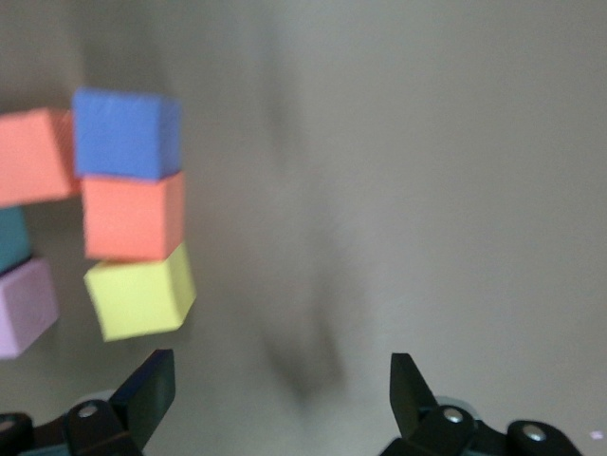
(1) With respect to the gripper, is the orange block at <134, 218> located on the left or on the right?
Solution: left
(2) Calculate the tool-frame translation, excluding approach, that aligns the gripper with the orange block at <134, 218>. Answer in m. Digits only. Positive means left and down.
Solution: [0.121, -0.063]
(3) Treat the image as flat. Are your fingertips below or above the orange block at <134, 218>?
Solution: Below
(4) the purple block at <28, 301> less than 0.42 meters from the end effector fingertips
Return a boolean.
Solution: True
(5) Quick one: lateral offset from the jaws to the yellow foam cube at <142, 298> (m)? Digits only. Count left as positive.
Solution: 0.122
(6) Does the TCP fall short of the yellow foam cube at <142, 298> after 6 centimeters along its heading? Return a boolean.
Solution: True
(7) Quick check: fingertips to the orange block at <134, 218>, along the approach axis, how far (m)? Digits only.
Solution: 0.121
